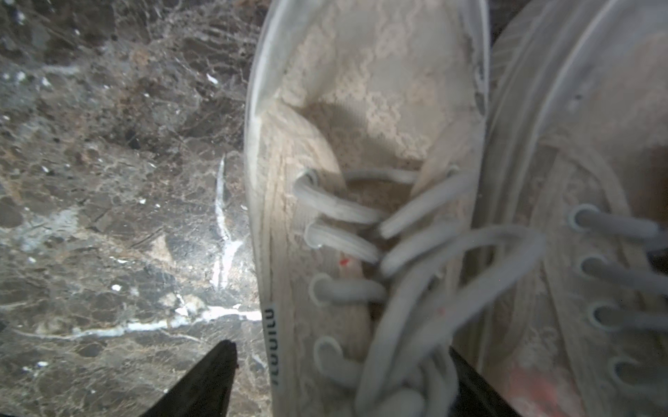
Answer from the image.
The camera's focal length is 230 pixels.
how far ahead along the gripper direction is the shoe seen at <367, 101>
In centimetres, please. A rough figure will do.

3

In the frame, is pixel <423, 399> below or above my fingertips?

below

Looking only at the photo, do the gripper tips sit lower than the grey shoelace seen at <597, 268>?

yes

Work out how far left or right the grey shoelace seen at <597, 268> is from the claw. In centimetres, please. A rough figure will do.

right: 9

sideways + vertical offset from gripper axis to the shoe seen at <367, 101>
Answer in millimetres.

right: 13, up: 84

